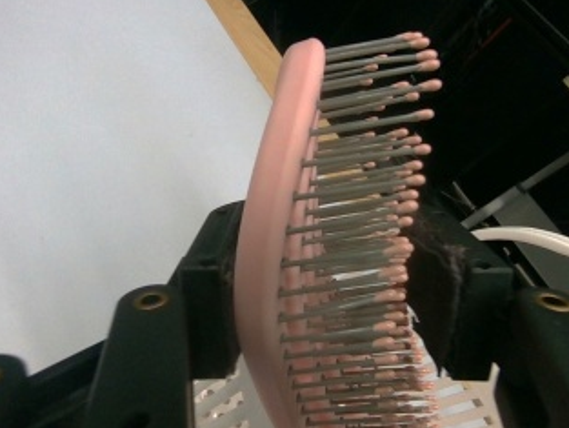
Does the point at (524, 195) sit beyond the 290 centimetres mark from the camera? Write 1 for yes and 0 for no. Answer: 0
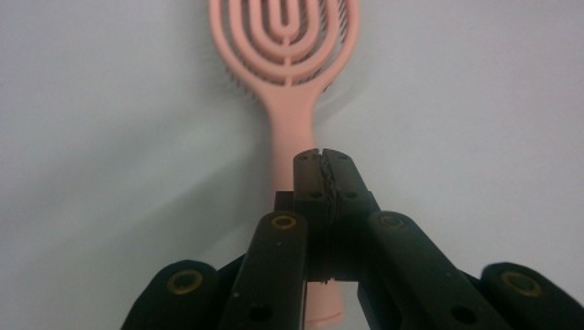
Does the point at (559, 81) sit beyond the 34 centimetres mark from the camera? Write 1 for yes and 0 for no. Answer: 0
